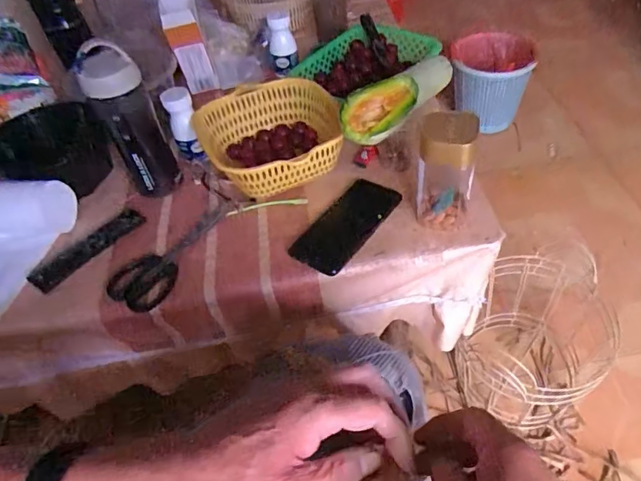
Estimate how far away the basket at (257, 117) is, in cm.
70.2
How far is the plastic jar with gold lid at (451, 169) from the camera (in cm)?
57.8
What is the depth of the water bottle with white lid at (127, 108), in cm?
61.3
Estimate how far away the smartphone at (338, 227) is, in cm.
62.3
